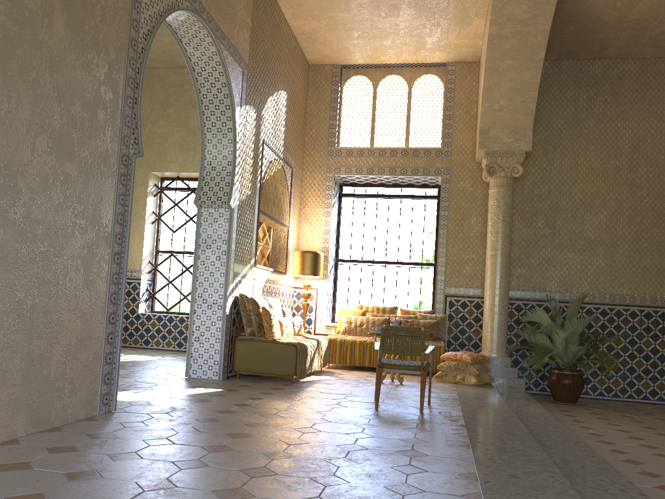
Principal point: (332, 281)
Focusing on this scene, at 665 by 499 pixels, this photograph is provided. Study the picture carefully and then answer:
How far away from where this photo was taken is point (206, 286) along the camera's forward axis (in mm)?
10433

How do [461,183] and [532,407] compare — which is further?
[461,183]

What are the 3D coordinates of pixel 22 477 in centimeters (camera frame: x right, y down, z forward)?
(-228, 144, 423)

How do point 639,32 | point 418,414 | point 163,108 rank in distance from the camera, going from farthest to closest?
point 163,108
point 639,32
point 418,414

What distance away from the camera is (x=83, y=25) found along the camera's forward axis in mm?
5997

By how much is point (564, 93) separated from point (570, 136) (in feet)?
3.67

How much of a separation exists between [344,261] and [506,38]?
6.93m

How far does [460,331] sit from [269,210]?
5662 millimetres

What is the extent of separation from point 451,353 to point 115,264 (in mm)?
7737

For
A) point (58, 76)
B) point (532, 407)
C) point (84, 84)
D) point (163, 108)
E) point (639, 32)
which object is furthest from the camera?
point (163, 108)

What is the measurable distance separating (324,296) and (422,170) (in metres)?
4.14

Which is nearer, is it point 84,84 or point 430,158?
point 84,84

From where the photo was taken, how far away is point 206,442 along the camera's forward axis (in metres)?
5.63

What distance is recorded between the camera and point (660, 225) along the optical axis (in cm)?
1374

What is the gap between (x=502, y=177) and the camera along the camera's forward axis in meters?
13.6

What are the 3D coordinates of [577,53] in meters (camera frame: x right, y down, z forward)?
(5.96, -5.56, 14.02)

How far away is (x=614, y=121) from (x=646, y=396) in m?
6.67

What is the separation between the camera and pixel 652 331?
1364 centimetres

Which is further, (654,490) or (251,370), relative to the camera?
(251,370)

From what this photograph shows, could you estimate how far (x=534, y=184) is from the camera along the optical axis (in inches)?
564

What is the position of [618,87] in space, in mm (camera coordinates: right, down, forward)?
(7015, -4761, 14100)

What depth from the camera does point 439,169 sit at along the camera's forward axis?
14781 millimetres

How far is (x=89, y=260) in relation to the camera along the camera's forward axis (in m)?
6.31
